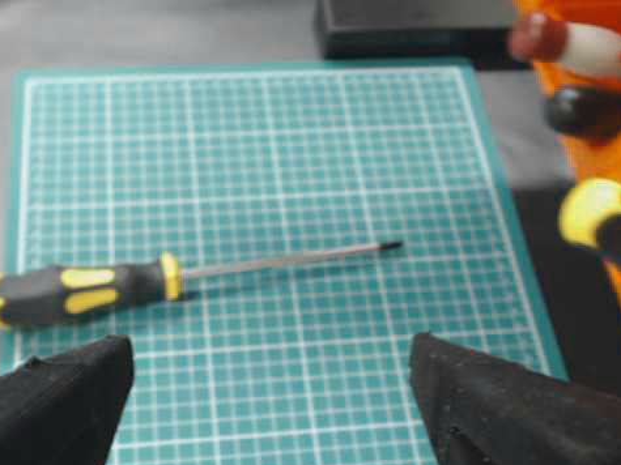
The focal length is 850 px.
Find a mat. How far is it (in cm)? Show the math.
Pixel: (275, 446)
Opposite edges: (42, 332), (552, 332)
Size in the image = 552 − 42 = 510 px
Real size ≈ 26.5 cm
Depth = focal length × real size / size in the image = 850 × 26.5 / 510 = 44.2 cm
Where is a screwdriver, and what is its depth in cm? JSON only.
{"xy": [124, 282], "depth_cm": 41.8}
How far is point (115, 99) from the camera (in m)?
0.507
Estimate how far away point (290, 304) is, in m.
0.449
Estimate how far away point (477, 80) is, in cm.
53.4
